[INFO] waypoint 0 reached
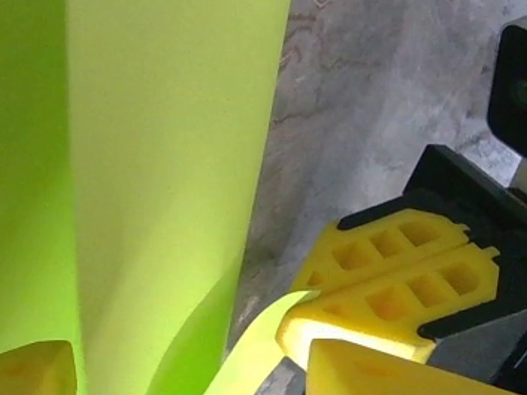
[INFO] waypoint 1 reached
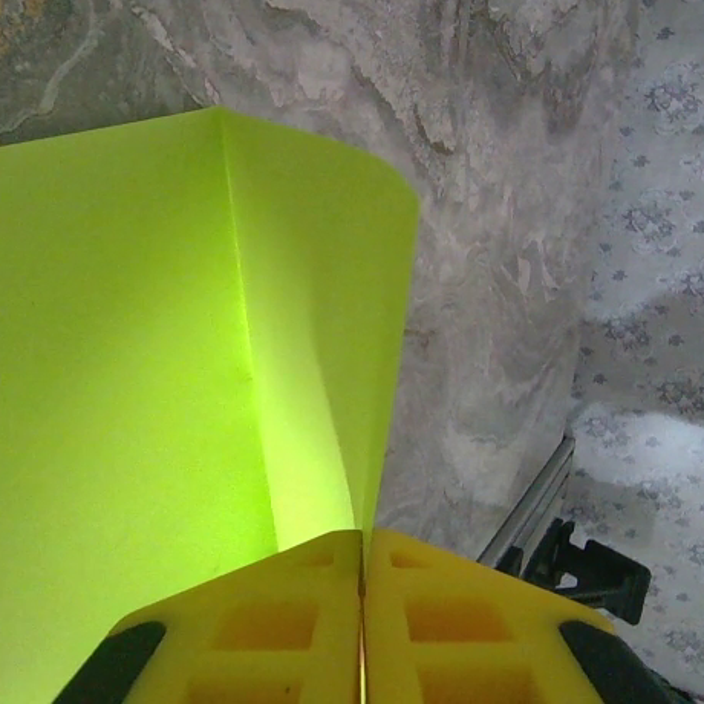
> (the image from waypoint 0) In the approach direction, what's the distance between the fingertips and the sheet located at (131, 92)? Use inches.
0.8
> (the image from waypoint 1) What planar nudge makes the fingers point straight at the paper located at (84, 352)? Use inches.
left: 2.1, up: 0.8
